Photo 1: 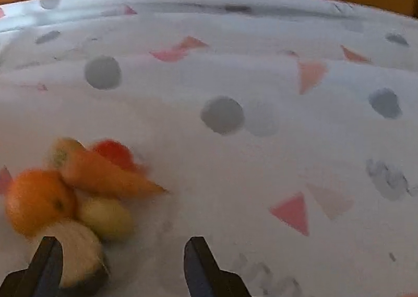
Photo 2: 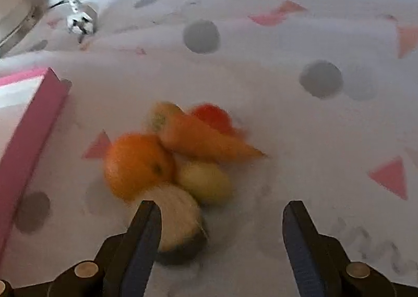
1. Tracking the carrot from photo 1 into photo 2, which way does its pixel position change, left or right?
right
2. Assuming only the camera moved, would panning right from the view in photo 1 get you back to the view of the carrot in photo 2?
no
